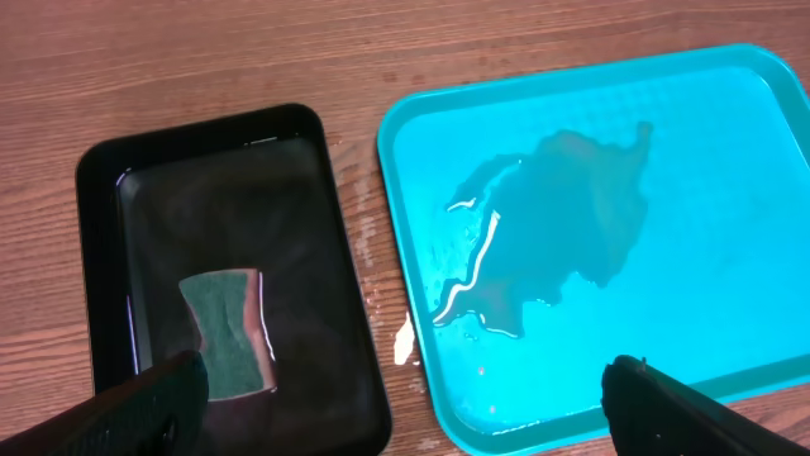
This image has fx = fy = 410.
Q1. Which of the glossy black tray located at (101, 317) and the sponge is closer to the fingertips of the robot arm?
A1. The sponge.

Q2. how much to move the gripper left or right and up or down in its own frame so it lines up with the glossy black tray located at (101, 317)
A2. Left 21.7 cm / down 11.2 cm.

